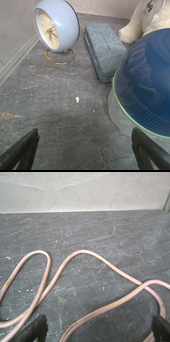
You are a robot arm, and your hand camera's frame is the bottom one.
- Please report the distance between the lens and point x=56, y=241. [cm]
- 30 cm.
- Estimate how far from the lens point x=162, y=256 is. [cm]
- 23 cm.
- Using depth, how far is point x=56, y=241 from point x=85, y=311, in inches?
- 7 in.
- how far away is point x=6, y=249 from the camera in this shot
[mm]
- 294 mm.
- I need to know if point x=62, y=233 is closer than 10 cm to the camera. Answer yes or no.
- No.
